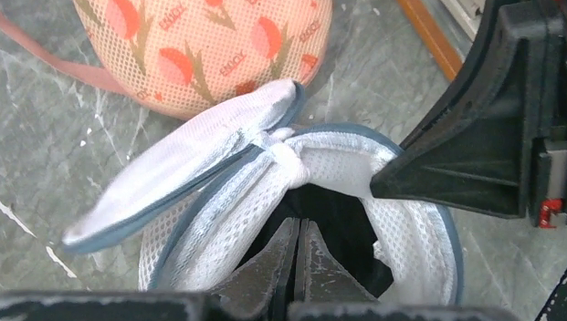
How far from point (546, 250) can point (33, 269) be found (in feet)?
1.323

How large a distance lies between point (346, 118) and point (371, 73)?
5.1 centimetres

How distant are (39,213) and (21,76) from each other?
0.113m

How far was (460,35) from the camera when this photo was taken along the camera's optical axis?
1.175ft

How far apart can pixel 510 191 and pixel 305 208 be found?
111 millimetres

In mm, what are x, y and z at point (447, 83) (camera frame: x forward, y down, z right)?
(359, -72, 154)

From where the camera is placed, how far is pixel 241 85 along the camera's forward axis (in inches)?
12.17

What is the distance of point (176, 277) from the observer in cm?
18.1

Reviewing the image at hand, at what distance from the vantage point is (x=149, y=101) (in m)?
0.309

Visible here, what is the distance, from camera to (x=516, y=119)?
0.156m

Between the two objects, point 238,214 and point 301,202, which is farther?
point 301,202

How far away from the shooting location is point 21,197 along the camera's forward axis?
0.989 ft

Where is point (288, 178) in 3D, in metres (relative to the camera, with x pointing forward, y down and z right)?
(0.191, 0.009, 0.003)

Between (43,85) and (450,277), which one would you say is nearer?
(450,277)

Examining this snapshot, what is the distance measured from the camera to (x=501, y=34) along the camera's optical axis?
14.1 cm

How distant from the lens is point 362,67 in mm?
357

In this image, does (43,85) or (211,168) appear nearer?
(211,168)

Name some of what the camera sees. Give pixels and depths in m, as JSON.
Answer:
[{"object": "bra", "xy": [348, 225], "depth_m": 0.238}]
